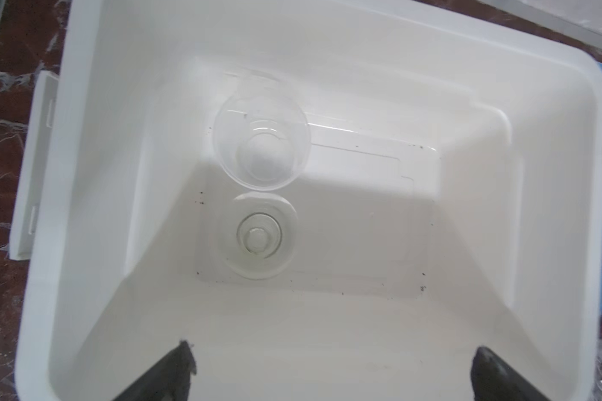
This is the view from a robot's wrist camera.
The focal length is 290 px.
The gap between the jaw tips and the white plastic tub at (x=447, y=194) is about 11.5 in.
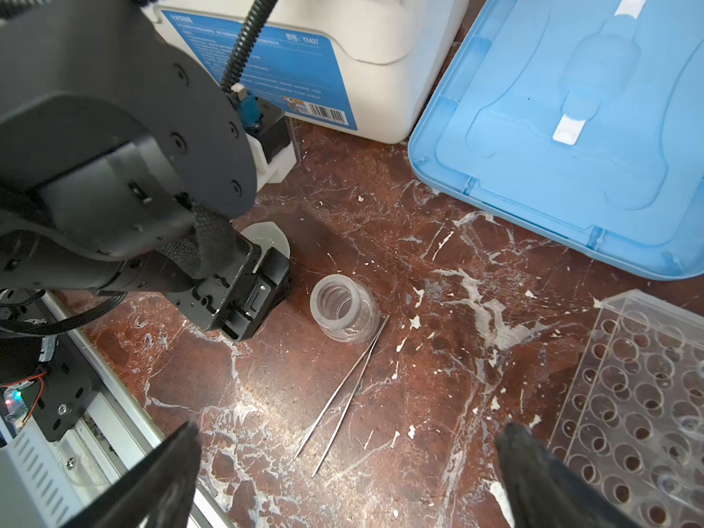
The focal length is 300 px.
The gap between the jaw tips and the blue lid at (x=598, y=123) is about 12.9 in.
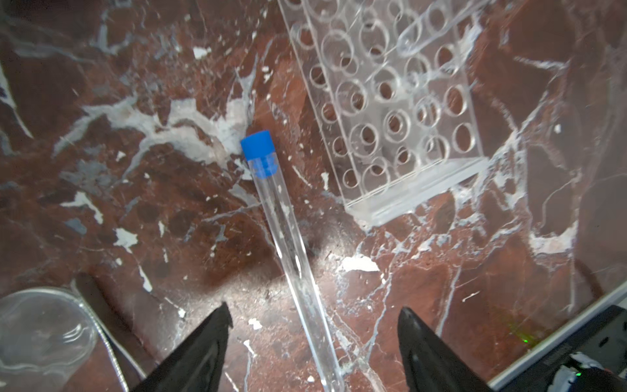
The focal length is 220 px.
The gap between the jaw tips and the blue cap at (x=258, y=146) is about 3.1 in.
